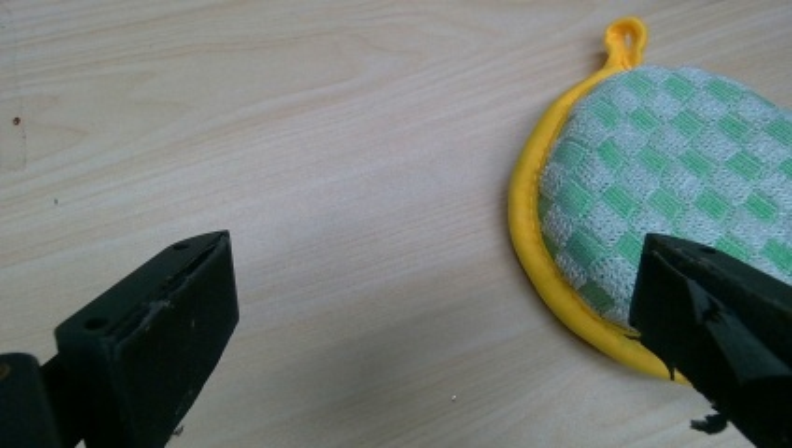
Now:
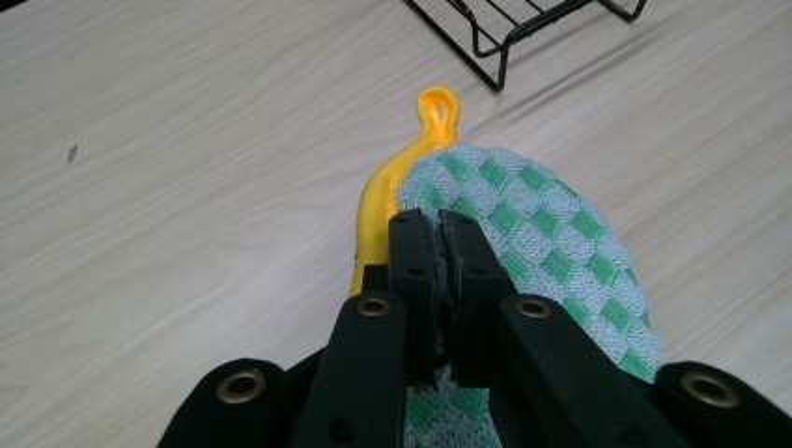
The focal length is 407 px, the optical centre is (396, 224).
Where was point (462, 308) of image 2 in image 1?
on the gripper
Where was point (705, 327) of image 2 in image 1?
out of view
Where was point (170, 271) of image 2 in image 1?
[284, 49]
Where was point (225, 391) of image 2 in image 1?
on the gripper
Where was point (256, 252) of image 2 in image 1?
[395, 57]
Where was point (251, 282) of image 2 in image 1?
[385, 87]
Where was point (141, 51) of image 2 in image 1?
out of view
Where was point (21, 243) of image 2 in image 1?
out of view
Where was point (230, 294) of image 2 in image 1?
[359, 92]
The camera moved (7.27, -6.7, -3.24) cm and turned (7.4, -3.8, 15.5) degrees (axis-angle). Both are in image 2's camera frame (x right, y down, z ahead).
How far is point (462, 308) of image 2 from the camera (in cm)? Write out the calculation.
In image 1: it moves with the camera, so can't triangulate
Depth ≈ 8.0 cm
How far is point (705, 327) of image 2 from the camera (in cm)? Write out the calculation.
In image 1: out of view, so can't triangulate
Depth ≈ 18.0 cm
